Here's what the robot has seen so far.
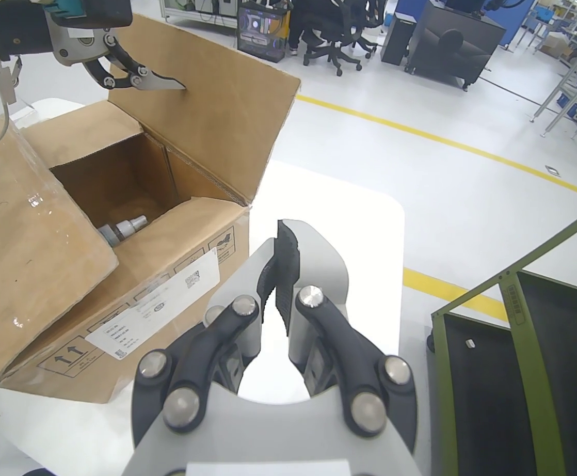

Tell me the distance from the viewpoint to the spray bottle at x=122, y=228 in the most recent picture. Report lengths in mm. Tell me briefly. Close to 363 millimeters.
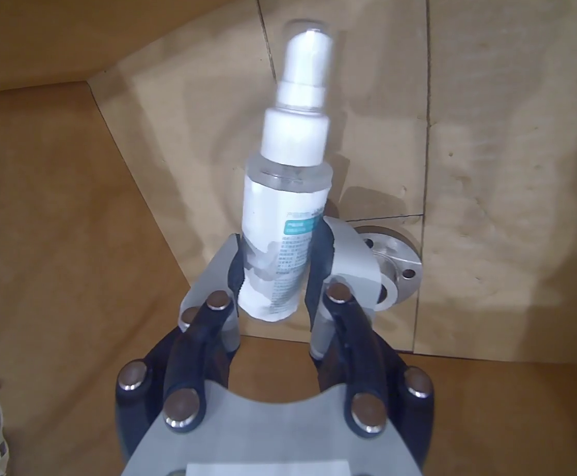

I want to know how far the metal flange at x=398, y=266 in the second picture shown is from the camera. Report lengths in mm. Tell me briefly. 131 millimeters, roughly.
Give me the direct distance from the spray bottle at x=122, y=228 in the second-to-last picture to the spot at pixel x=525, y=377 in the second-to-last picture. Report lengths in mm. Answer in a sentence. It's about 888 millimeters.
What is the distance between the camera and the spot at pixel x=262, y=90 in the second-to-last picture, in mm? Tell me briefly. Roughly 217 millimeters from the viewpoint.
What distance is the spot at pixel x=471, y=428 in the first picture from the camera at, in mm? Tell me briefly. Somewhere near 719 millimeters.
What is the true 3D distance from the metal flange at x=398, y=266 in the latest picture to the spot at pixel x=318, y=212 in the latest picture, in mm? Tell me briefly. Roughly 58 millimeters.
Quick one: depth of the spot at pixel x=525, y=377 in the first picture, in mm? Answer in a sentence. The camera is 540 millimeters from the spot at pixel x=525, y=377 in the first picture.
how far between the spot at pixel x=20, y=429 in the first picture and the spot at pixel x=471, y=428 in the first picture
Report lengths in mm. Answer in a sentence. It's about 1061 millimeters.
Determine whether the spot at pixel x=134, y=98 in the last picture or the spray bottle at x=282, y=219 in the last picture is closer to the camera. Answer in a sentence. Pretty sure it's the spray bottle at x=282, y=219 in the last picture.
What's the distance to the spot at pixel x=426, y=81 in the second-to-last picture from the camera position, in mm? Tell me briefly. Somewhere near 2781 millimeters.
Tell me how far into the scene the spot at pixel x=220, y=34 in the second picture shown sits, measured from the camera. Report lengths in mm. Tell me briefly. Roughly 108 millimeters.
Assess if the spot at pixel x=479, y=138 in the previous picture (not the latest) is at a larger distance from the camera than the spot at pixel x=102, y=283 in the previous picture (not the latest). Yes.
